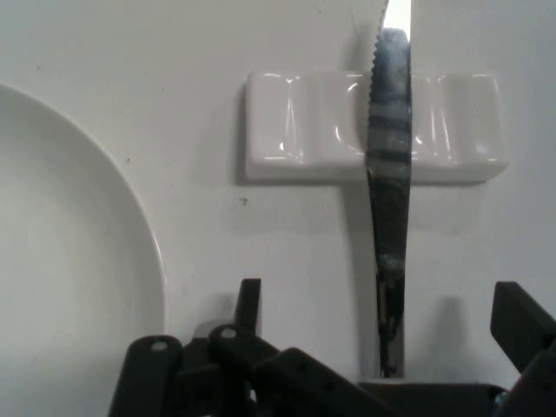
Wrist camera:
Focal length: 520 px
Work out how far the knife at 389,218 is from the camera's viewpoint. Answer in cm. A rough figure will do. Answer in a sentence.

Its depth is about 21 cm.

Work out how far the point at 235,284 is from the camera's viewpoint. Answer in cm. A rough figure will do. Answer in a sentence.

Its depth is about 22 cm.

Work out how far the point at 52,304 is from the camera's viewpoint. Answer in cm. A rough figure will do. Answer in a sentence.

Its depth is about 21 cm.

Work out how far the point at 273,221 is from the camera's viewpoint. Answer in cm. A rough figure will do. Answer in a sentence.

Its depth is about 22 cm.

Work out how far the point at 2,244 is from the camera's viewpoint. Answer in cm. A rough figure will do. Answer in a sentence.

Its depth is about 21 cm.

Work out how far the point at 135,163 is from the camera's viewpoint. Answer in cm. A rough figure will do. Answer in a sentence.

Its depth is about 22 cm.

